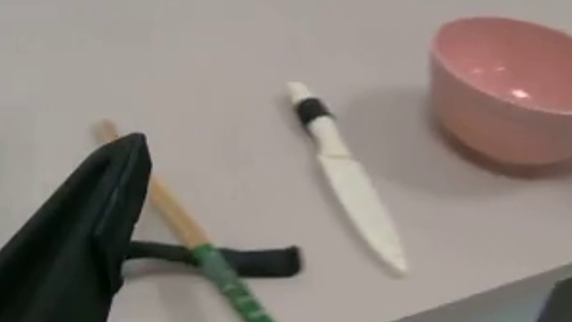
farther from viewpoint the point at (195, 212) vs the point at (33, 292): the point at (195, 212)
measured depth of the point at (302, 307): 0.333 meters
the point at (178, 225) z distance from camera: 0.352 meters
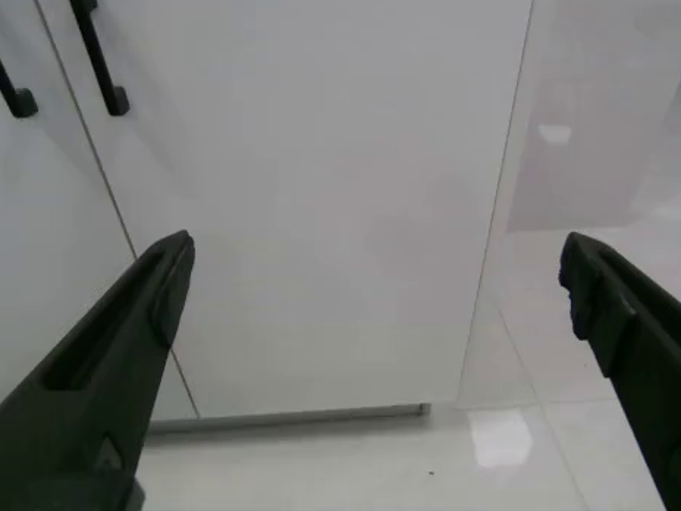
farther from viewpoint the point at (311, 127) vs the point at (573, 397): the point at (573, 397)
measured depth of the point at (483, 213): 0.507 meters
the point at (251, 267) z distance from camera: 0.541 meters
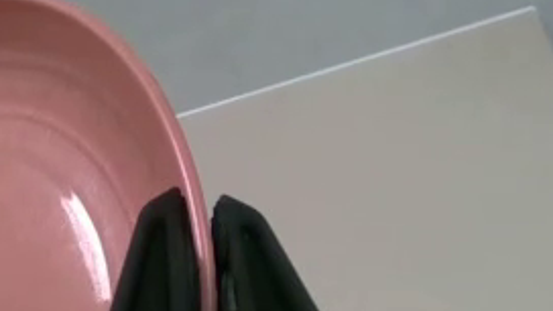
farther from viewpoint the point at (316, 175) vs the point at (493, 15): the point at (493, 15)
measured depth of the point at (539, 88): 0.528 meters
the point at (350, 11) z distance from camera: 0.685 meters
